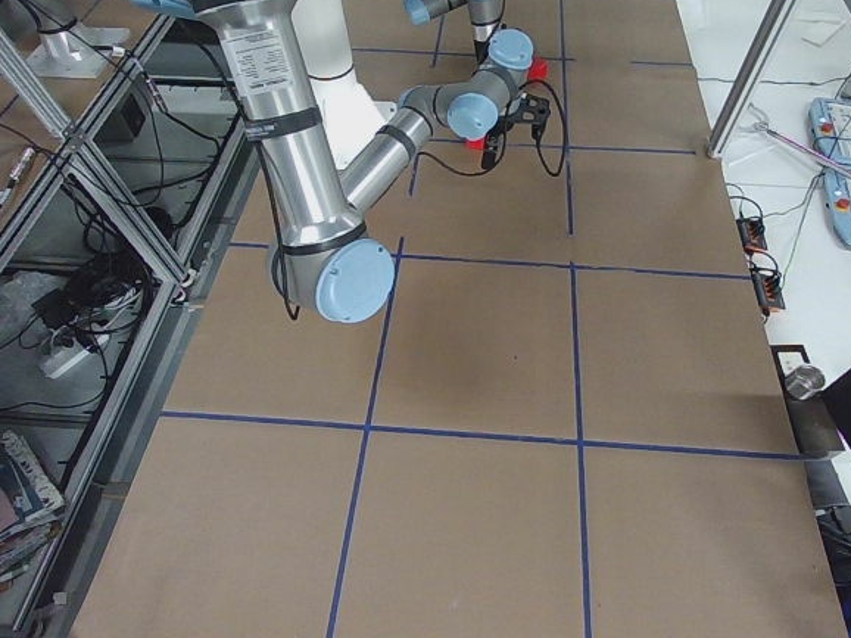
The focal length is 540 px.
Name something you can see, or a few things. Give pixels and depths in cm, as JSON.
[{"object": "metal cup", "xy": [803, 382], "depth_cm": 108.8}, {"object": "reacher grabber stick", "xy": [795, 146], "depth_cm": 161.0}, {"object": "orange black power strip", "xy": [767, 283], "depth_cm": 129.3}, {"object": "stack of books", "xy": [40, 506], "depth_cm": 155.0}]
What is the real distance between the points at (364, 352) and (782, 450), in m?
0.817
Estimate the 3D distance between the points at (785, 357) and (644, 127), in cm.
71.8
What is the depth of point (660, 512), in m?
0.938
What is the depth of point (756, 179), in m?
1.551
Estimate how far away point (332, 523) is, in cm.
92.9
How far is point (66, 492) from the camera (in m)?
1.632
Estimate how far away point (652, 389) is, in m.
1.069
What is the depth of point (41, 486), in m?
1.577
